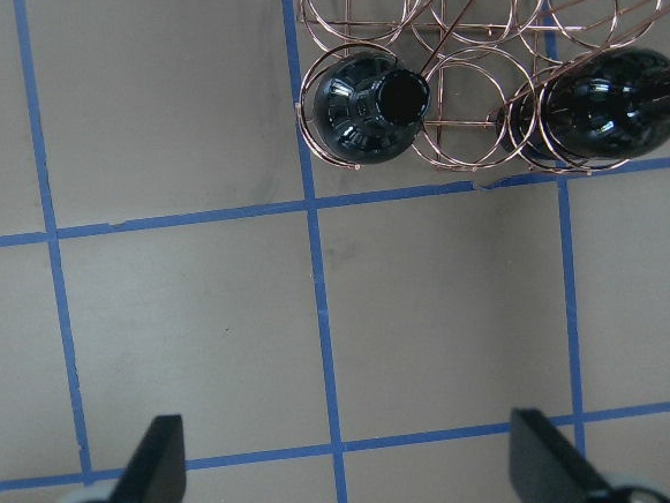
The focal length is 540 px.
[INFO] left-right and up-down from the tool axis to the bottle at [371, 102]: 2cm right, 11cm up
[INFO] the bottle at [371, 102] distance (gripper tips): 18cm
